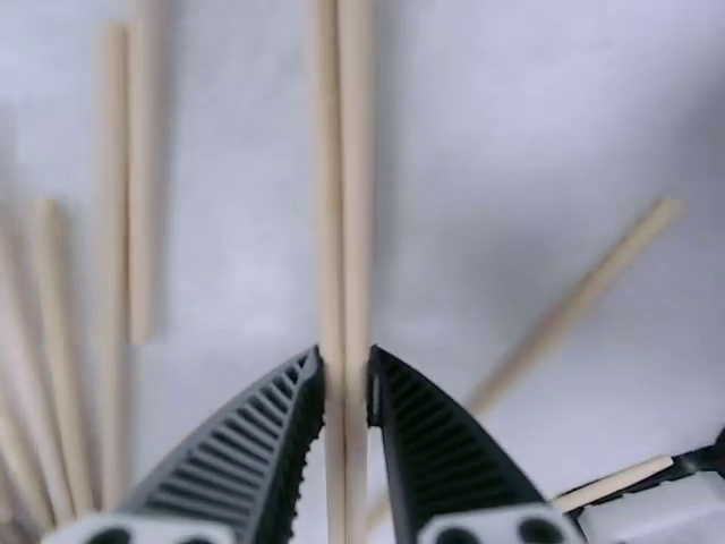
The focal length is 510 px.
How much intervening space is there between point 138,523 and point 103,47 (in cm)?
8.1

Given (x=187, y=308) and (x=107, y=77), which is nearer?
(x=107, y=77)

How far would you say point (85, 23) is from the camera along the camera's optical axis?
3.60 inches

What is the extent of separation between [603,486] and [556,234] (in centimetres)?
12.4

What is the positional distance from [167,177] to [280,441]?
0.060 metres

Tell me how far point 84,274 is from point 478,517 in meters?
0.101

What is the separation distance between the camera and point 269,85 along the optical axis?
10.1 cm

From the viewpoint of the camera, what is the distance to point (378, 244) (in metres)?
0.126

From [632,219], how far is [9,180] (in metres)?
0.144

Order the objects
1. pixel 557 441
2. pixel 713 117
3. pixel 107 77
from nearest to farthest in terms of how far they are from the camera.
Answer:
pixel 107 77, pixel 713 117, pixel 557 441

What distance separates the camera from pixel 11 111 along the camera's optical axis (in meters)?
0.098

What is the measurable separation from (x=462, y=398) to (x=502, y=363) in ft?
0.059

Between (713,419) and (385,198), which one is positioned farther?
(713,419)

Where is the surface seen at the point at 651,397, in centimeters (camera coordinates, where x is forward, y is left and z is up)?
(17.3, -9.8, -4.2)

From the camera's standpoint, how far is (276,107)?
10.4 cm

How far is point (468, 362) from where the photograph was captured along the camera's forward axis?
0.154 m

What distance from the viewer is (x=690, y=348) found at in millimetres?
162

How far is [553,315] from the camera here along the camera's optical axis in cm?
14.7

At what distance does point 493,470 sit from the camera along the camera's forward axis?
88 millimetres

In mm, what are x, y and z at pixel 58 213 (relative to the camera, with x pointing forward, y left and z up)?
(112, 66, 13)

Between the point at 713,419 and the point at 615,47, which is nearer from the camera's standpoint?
the point at 615,47

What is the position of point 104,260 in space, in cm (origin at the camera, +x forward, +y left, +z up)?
(11.9, 6.0, 0.3)

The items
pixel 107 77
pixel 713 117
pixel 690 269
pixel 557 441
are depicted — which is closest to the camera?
pixel 107 77
